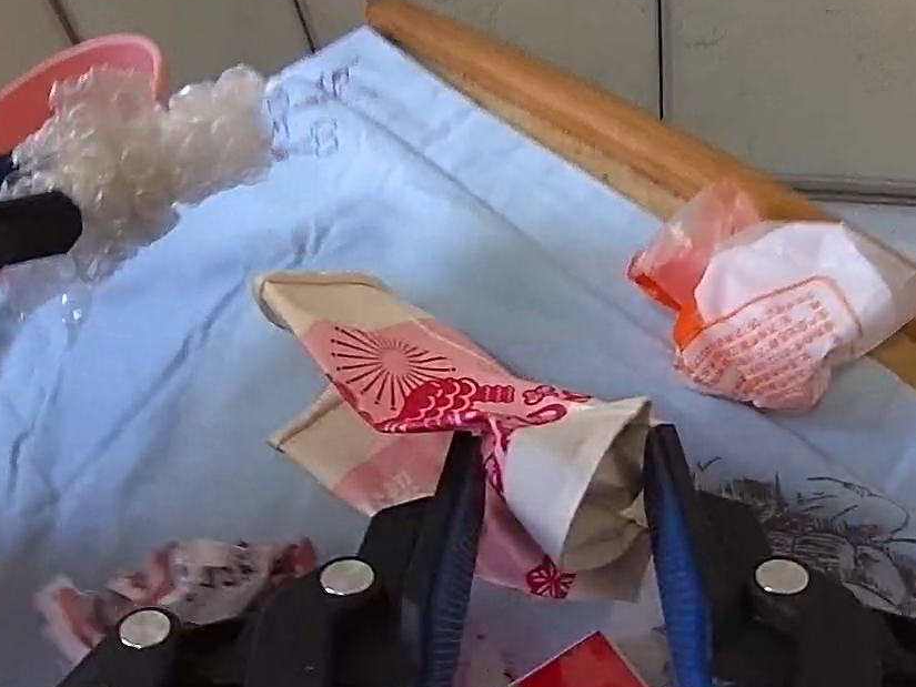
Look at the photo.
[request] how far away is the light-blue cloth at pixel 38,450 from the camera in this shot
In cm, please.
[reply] approximately 19.7 centimetres
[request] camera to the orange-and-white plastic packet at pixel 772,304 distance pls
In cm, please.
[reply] approximately 15.6 centimetres
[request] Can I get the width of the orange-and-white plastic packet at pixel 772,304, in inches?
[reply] approximately 2.2 inches
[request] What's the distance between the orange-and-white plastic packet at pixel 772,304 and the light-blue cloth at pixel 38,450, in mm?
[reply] approximately 258 millimetres
